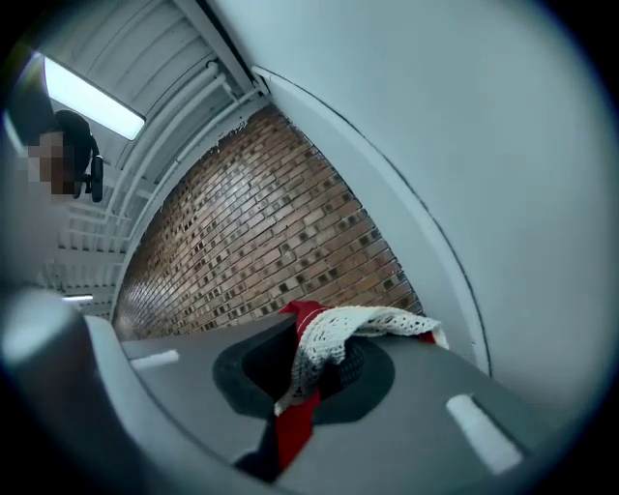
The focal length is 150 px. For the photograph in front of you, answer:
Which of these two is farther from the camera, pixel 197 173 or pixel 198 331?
pixel 197 173

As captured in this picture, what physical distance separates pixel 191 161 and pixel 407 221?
1.703 metres

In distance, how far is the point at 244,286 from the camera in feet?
2.666

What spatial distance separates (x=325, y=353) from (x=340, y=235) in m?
0.675

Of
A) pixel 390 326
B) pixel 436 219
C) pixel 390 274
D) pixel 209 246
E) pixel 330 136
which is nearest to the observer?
pixel 390 326

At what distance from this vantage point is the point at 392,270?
651 millimetres

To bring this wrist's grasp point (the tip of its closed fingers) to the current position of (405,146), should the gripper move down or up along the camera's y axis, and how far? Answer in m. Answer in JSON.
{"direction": "up", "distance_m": 0.243}

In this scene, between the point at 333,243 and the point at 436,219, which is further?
the point at 333,243

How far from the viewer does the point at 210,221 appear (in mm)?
921

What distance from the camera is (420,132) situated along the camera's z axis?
0.180 m

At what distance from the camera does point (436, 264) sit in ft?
1.106

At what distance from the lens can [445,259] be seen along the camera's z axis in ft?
0.865

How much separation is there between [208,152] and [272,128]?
649mm

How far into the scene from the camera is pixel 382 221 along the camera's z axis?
582mm

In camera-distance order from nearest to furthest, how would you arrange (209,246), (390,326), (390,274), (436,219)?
(390,326) → (436,219) → (390,274) → (209,246)

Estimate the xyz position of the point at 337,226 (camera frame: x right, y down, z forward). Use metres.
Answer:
(0.131, -0.075, 0.731)

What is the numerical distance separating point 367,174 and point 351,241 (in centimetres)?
33.7

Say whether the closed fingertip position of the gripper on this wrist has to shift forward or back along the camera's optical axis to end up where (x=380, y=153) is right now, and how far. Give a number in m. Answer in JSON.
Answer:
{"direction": "forward", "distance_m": 0.208}

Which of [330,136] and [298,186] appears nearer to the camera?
[330,136]

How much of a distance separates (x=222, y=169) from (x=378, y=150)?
3.615ft

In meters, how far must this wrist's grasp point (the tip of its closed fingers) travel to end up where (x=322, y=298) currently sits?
0.652

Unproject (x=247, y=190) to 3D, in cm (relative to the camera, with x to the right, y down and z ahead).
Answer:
(-41.4, -32.7, 87.4)

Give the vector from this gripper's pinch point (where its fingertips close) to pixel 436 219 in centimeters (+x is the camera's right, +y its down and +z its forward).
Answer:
(28.5, -10.1, 15.8)

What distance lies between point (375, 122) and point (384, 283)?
652 millimetres

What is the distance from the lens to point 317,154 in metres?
0.796

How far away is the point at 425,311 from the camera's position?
583 mm

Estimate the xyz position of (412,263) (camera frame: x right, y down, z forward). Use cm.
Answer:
(39.3, 8.6, 50.0)
